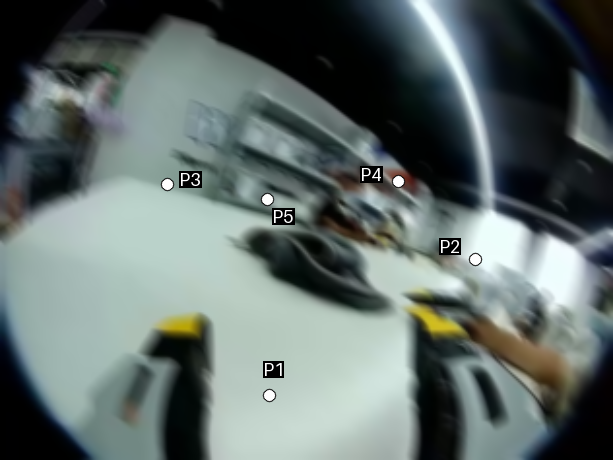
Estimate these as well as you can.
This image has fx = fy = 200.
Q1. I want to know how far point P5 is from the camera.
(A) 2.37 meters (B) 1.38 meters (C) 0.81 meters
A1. A

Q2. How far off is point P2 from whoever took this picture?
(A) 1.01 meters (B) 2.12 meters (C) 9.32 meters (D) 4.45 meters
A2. D

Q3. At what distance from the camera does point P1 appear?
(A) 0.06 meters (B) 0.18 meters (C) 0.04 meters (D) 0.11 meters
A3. D

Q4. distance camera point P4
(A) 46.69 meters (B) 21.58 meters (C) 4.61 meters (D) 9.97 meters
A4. C

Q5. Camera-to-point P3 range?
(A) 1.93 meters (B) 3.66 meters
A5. A

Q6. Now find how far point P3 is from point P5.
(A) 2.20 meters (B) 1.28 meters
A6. B

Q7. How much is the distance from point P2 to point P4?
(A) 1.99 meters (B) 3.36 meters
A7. B

